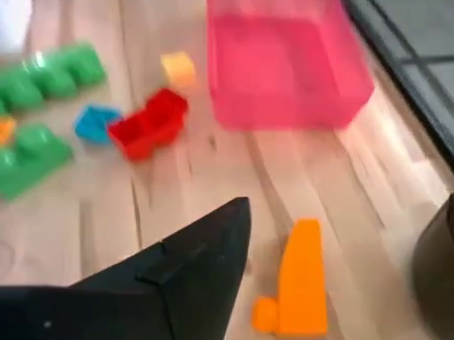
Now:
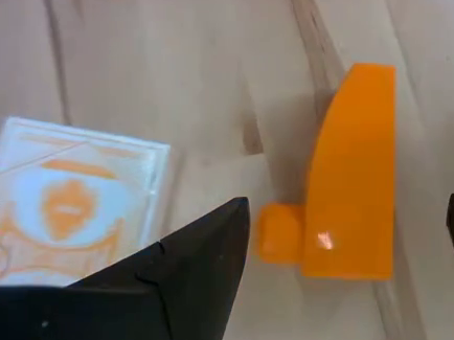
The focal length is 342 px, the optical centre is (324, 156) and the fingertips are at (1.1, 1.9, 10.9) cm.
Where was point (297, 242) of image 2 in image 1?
[276, 316]
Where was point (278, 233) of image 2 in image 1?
[265, 314]
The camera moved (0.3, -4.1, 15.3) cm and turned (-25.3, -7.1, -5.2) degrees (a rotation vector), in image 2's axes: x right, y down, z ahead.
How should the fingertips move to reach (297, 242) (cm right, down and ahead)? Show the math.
Match in image 1: (276, 316)
Lens distortion: small
Corrected for the turn = (276, 316) rotated by (25.3, 7.1, 5.2) degrees = (315, 151)
Parallax in y = 151 - 242 = -91 px
Pixels from centre = 151 - 156 = -5 px
Depth = (focal length * move down - pixels from centre * move ahead) / parallax = (342 * (-4.1) - (-5) * 15.3) / (-91) = (-1402.2 - (-76.5)) / (-91) = -1325.7 / (-91) = 14.6 cm
Right of the camera = (x - centre x) * depth / focal length = (297 - 324) * 14.6 / 342 = -1.2 cm
Down from the camera = (y - centre y) * depth / focal length = (242 - 156) * 14.6 / 342 = 3.7 cm
From the fingertips = (right, down, depth) - fingertips = (-1.2, 3.7, 14.6) - (1.1, 1.9, 10.9) = (-2.3, 1.8, 3.7) cm
Would the fingertips close on that exact spot? no
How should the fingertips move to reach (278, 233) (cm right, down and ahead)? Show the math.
Match in image 1: (265, 314)
Lens distortion: small
Corrected for the turn = (265, 314) rotated by (25.3, 7.1, 5.2) degrees = (306, 149)
Parallax in y = 149 - 233 = -84 px
Pixels from centre = 149 - 156 = -7 px
Depth = (focal length * move down - pixels from centre * move ahead) / parallax = (342 * (-4.1) - (-7) * 15.3) / (-84) = (-1402.2 - (-107.1)) / (-84) = -1295.1 / (-84) = 15.4 cm
Right of the camera = (x - centre x) * depth / focal length = (278 - 324) * 15.4 / 342 = -2.1 cm
Down from the camera = (y - centre y) * depth / focal length = (233 - 156) * 15.4 / 342 = 3.5 cm
From the fingertips = (right, down, depth) - fingertips = (-2.1, 3.5, 15.4) - (1.1, 1.9, 10.9) = (-3.2, 1.6, 4.5) cm
Would the fingertips close on that exact spot? no
